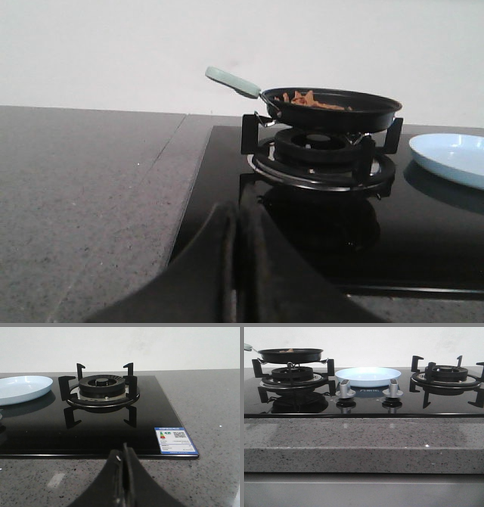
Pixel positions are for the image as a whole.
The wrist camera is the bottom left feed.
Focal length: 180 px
Along the gripper's forward direction, how far do the fingertips have left to the label sticker at pixel (x=175, y=440)? (Unit: millimeters) Just the number.
136

hand lined up w/ the label sticker at pixel (x=175, y=440) to within 50 millimetres?
No.

